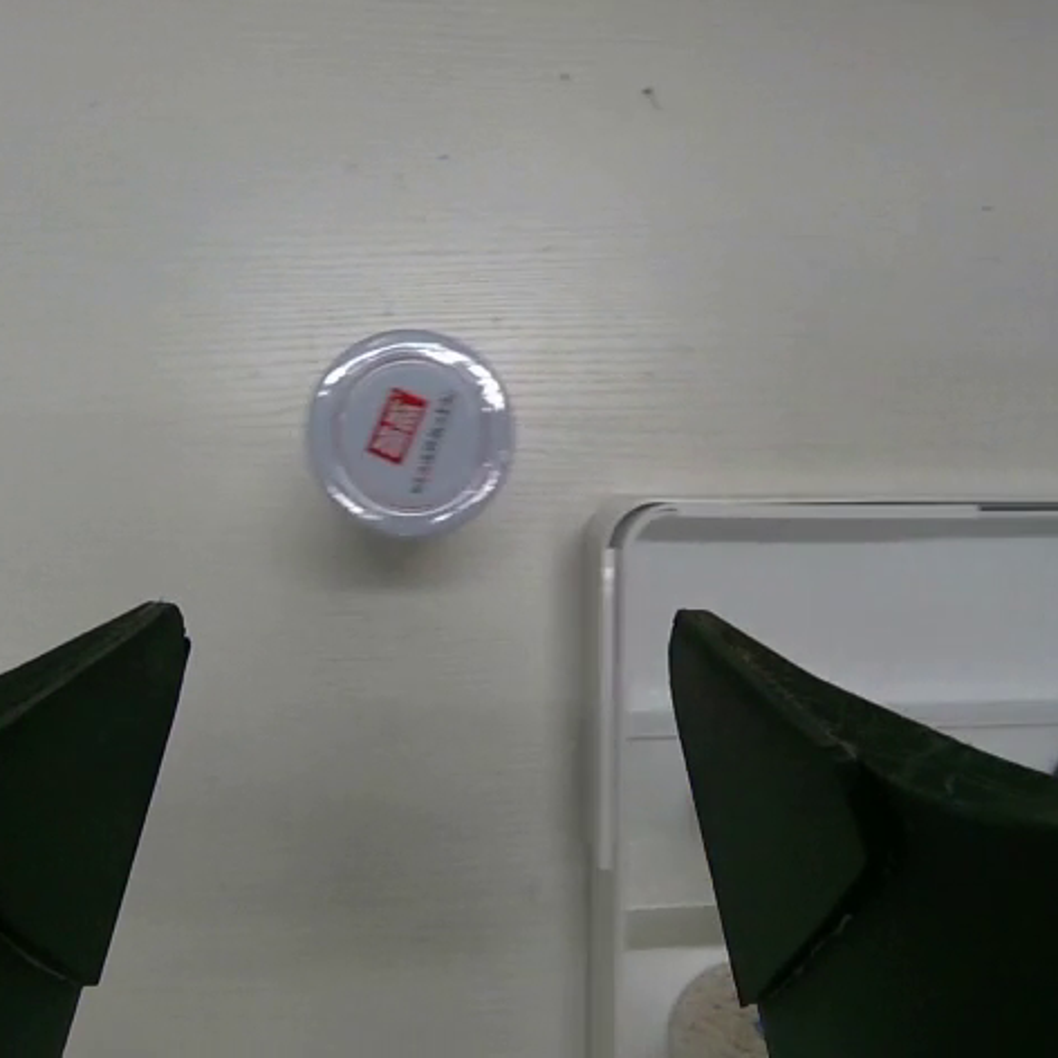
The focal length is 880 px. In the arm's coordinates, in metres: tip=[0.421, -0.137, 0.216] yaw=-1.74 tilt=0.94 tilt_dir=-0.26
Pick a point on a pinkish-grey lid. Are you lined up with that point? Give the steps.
Pinkish-grey lid: pixel (413, 429)
Spot straight below the gripper: (387, 594)
Offset right in the picture ≈ 0.005 m
Offset up in the picture ≈ 0.050 m
Picture right, in the arm's axes = (cos(yaw), sin(yaw)) = (cos(-1.74), sin(-1.74)) = (-0.168, -0.986)
Picture up, in the arm's axes = (-sin(yaw), cos(yaw)) = (0.986, -0.168)
Move = offset right × picture right + offset up × picture up = 0.005 × (-0.168, -0.986) + 0.050 × (0.986, -0.168) = (0.048, -0.013) m
Goal = tip + move = (0.421, -0.137) + (0.048, -0.013) = (0.469, -0.150) m
Distance to move = √(0.048² + (-0.013)²) = 0.050 m
Lined up (within 0.02 m)? 0.050 ≥ 0.02, so no
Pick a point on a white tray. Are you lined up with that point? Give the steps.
White tray: pixel (1032, 622)
Spot straight below the gripper: (387, 594)
Offset right in the picture ≈ 0.268 m
Offset up in the picture ≈ -0.012 m
Picture right, in the arm's axes = (cos(yaw), sin(yaw)) = (cos(-1.74), sin(-1.74)) = (-0.168, -0.986)
Picture up, in the arm's axes = (-sin(yaw), cos(yaw)) = (0.986, -0.168)
Move = offset right × picture right + offset up × picture up = 0.268 × (-0.168, -0.986) + (-0.012) × (0.986, -0.168) = (-0.057, -0.262) m
Goal = tip + move = (0.421, -0.137) + (-0.057, -0.262) = (0.364, -0.399) m
Distance to move = √((-0.057)² + (-0.262)²) = 0.268 m
Lined up (within 0.02 m)? 0.268 ≥ 0.02, so no
